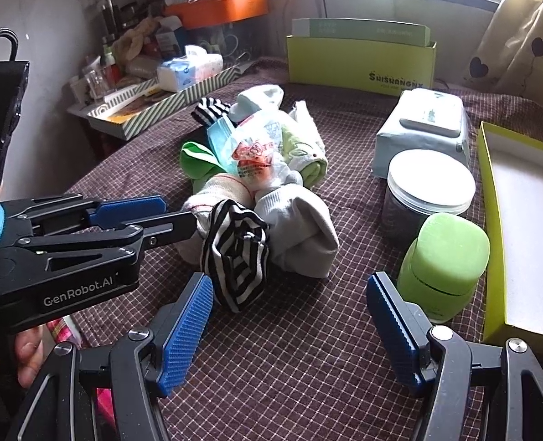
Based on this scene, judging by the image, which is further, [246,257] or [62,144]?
[62,144]

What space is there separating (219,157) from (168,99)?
30.7 cm

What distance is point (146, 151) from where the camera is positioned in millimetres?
382

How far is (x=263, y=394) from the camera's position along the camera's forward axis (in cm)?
15.2

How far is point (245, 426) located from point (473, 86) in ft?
2.308

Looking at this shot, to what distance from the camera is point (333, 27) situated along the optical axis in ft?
1.287

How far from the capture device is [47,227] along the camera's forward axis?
0.139 m

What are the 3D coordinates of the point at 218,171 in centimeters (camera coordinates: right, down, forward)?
(-5.2, -4.7, 26.4)

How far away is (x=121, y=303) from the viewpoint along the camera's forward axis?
0.689ft

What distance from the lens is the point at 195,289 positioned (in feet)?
0.346

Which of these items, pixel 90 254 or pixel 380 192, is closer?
pixel 90 254

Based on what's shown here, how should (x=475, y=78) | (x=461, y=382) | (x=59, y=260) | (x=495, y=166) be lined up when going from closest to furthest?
1. (x=461, y=382)
2. (x=59, y=260)
3. (x=495, y=166)
4. (x=475, y=78)

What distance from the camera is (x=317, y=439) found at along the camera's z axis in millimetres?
126

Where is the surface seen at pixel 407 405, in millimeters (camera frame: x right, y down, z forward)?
(81, 116, 130)

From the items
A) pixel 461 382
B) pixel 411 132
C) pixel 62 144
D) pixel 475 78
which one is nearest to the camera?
pixel 461 382

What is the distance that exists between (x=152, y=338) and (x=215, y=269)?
0.365 feet

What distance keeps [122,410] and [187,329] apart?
0.043 m

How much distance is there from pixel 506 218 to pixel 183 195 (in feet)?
1.147

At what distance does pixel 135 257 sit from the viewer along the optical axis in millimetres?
115

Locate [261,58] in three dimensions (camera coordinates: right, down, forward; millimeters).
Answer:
(-31, -408, 626)

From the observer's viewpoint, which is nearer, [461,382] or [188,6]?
[461,382]

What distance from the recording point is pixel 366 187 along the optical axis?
0.867ft

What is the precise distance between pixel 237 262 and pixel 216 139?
6.73 inches
